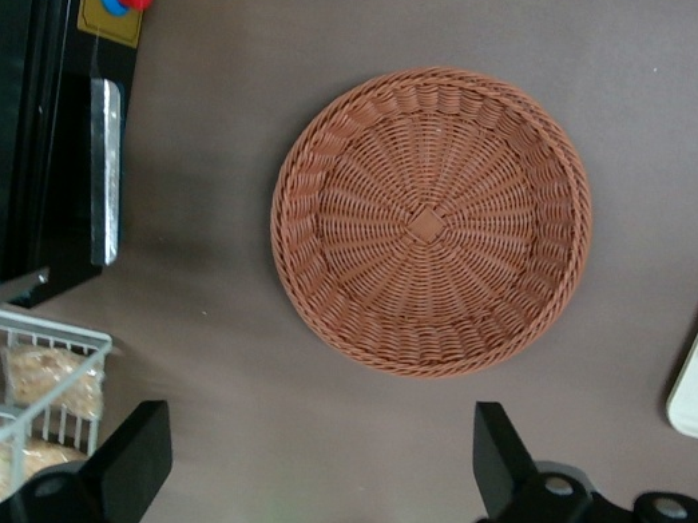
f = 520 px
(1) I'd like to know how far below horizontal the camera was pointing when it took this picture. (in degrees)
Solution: 73 degrees
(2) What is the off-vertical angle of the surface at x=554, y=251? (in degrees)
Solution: 26 degrees
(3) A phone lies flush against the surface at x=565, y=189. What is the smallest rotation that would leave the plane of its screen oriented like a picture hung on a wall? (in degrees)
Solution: 27 degrees
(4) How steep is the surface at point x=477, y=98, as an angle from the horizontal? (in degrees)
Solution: 60 degrees
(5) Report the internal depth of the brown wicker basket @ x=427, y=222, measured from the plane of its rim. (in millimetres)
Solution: 43 mm
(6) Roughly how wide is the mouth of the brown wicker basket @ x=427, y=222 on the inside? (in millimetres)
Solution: 277 mm
